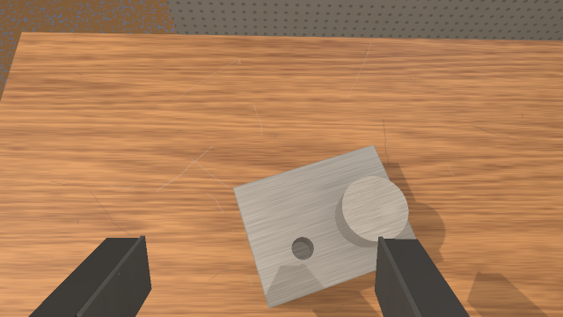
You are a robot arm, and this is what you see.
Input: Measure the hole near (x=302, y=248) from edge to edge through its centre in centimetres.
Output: 1.2
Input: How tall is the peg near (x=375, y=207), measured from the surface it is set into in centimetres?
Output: 2.1
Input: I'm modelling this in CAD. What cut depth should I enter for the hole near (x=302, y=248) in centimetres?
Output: 1.7
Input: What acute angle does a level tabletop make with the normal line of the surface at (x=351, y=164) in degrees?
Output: 90
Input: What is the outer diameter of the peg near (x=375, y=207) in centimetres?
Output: 3.4
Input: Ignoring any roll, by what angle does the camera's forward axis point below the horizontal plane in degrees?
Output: 69
